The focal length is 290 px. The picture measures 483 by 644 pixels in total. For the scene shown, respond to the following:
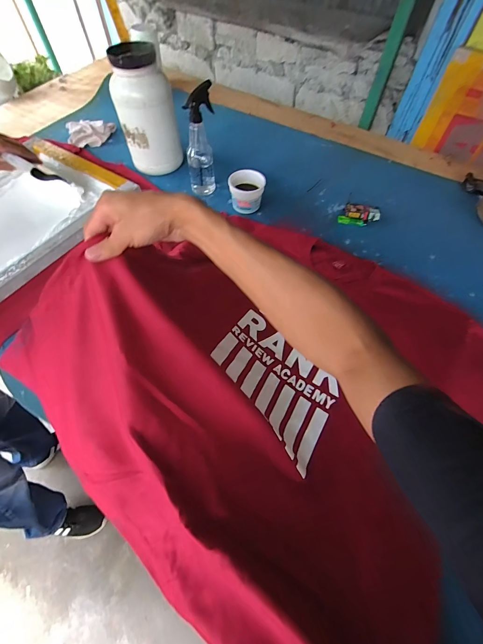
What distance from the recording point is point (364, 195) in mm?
840

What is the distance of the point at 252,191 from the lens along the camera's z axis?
2.496ft

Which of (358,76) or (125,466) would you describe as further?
(358,76)

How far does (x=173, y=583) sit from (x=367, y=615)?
0.231 m

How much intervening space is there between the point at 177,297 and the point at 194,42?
139.9 cm

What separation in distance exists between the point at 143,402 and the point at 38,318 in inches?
6.78

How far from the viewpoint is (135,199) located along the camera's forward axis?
0.951 ft

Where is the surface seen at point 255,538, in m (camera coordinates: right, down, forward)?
(0.017, 0.260, 0.349)

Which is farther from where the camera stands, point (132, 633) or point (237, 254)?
point (132, 633)

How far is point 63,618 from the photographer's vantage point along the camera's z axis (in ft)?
3.304

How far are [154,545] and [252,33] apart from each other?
158.4 cm

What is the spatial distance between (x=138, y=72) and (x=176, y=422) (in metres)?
0.808

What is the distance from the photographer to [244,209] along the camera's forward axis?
79.2 centimetres

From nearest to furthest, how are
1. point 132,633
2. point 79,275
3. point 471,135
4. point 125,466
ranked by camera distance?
1. point 79,275
2. point 125,466
3. point 471,135
4. point 132,633

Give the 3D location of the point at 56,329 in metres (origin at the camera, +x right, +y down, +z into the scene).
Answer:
(-0.229, 0.009, 0.359)

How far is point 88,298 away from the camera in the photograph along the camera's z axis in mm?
348

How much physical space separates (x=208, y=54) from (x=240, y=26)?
0.189 meters

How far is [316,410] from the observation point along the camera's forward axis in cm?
52.4

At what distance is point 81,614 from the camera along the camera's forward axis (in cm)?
101.4

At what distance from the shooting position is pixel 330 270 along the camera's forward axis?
0.681 m

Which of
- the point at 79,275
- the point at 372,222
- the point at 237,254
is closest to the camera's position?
the point at 237,254

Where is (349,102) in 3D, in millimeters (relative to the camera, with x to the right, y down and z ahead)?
(411, -833, 1106)

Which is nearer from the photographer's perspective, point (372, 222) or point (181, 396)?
point (181, 396)
